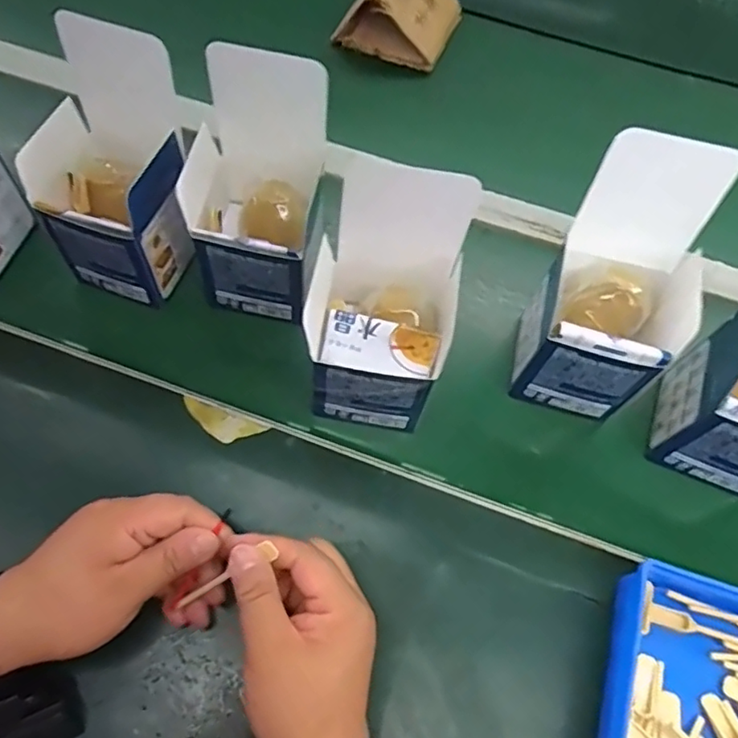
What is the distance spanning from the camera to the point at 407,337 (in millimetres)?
402

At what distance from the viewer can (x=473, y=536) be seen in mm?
424

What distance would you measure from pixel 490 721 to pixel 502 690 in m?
0.020

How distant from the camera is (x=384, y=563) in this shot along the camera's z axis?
41.3cm

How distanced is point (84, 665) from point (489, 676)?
0.852 feet

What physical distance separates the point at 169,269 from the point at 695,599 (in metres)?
0.451

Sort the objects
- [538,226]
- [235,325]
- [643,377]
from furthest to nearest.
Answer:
[538,226], [235,325], [643,377]

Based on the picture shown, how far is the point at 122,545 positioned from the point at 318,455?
6.12 inches

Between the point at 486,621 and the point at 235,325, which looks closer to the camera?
the point at 486,621

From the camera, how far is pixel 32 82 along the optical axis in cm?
54.5

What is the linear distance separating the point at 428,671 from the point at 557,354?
0.229 metres

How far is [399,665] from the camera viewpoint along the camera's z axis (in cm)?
38.7

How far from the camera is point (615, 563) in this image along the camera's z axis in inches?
17.03

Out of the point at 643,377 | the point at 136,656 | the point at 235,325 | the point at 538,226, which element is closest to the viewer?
the point at 136,656

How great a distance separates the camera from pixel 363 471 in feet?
1.446

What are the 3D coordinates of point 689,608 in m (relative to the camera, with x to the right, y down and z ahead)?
(0.213, 0.160, 0.402)

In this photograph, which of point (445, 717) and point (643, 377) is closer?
point (445, 717)

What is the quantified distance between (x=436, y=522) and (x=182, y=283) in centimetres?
27.5

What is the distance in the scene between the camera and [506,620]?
0.406 meters

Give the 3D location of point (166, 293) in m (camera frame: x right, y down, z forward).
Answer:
(-0.167, -0.062, 0.485)

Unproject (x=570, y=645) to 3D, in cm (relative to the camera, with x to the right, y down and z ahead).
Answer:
(13.5, 18.5, 40.2)

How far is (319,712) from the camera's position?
0.307 metres

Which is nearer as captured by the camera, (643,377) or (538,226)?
(643,377)
